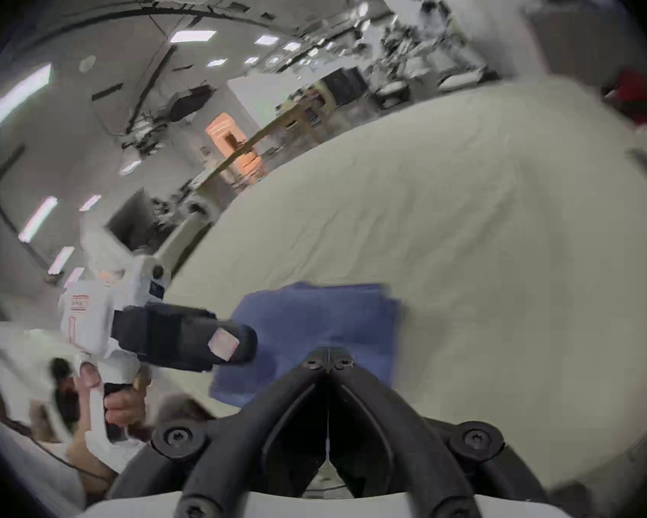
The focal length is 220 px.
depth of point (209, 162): 6.66 meters
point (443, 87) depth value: 1.53 meters
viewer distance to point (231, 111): 5.63 meters
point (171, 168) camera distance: 5.96 meters
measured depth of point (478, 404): 0.11 meters
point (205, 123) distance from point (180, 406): 8.62 meters
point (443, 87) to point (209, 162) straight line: 7.59 meters
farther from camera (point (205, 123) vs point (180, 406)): point (205, 123)
